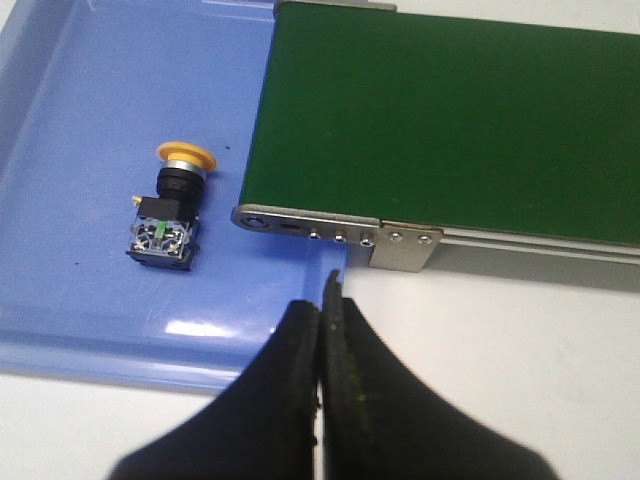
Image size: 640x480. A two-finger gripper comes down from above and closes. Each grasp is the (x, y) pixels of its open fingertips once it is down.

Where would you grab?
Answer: [[136, 205], [218, 220]]

